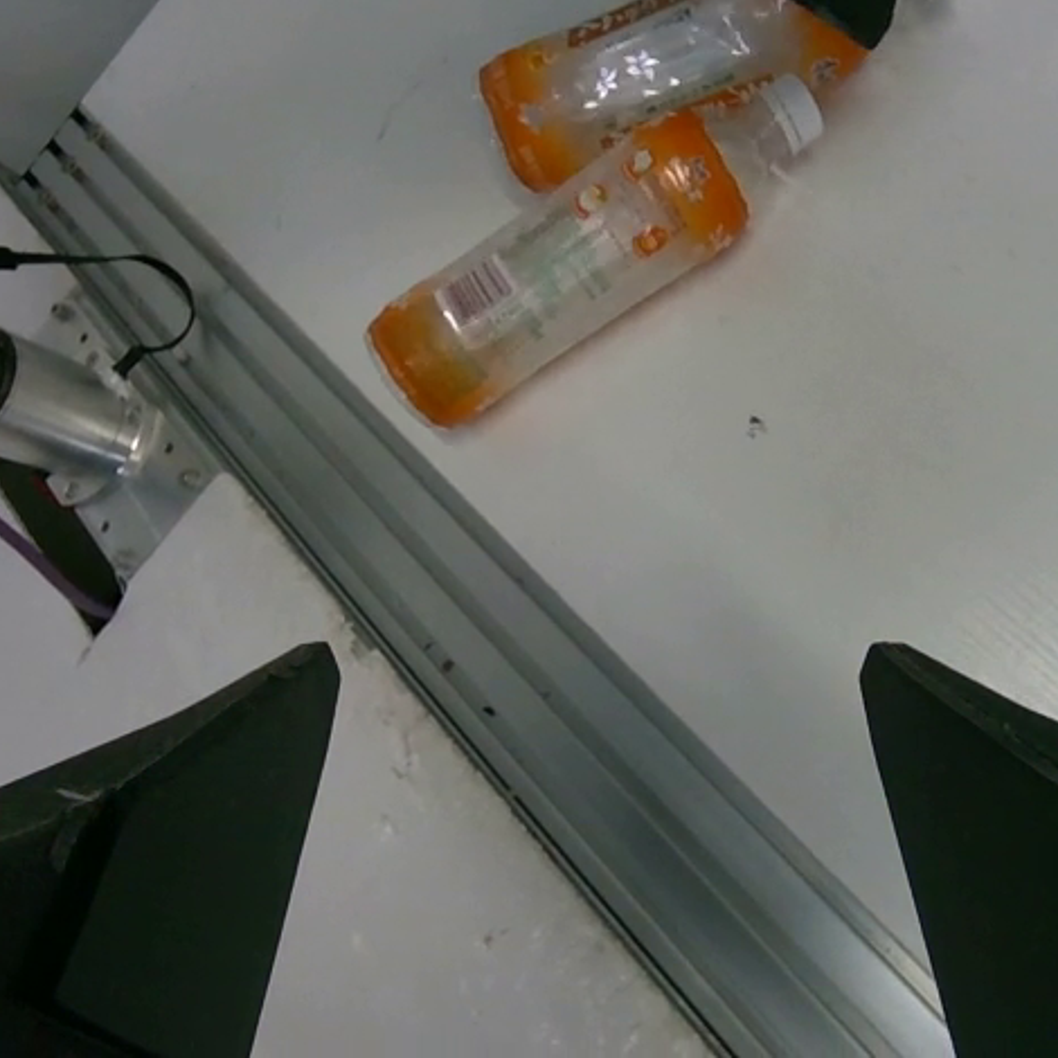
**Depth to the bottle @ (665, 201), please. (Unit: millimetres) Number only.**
374

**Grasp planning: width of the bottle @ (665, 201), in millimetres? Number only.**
61

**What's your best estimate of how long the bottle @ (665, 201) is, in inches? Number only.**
8.8

